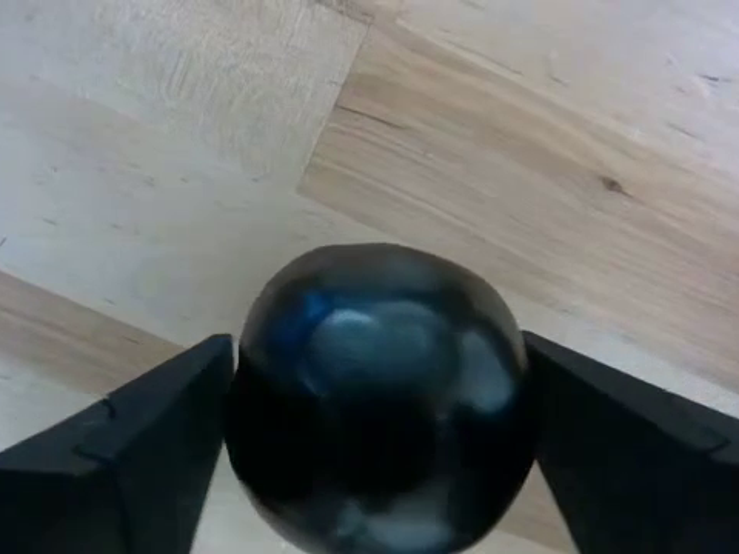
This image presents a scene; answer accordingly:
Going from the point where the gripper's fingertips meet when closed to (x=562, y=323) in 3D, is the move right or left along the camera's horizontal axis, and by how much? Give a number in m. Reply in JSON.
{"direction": "right", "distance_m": 0.044}

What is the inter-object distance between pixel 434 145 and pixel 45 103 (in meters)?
0.088

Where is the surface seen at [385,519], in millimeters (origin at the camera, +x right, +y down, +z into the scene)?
(2, 38, 80)

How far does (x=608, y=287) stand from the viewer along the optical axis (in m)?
0.125

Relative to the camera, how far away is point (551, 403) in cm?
9.1

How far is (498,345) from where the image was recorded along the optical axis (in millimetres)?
85

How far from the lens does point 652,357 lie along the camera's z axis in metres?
0.128

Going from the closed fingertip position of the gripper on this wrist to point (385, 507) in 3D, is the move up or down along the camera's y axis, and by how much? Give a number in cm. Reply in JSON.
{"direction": "down", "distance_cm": 1.8}

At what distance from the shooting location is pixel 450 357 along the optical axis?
0.081 meters

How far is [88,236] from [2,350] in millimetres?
34

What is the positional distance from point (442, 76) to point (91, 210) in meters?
0.086

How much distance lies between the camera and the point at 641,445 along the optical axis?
70mm

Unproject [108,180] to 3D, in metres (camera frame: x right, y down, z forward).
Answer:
(-0.059, -0.022, 0.110)

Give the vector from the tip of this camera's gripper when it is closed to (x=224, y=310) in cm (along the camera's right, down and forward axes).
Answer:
(-3.7, -1.0, 0.6)

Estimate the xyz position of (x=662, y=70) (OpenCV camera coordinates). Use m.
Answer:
(0.068, -0.048, 0.120)

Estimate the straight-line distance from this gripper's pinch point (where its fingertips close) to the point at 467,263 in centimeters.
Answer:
3.1

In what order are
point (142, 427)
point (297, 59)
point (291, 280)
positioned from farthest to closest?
point (297, 59), point (291, 280), point (142, 427)

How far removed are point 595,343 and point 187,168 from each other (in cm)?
10.6

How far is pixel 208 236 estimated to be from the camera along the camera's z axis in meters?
0.114

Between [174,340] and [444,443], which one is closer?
[444,443]

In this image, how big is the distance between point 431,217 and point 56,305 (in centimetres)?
9.0

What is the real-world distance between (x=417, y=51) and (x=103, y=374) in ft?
0.344

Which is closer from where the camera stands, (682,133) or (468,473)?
(468,473)

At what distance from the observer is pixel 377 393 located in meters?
0.079

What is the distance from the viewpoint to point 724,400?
13.1 cm

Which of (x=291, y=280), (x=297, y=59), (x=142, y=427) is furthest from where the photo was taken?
(x=297, y=59)
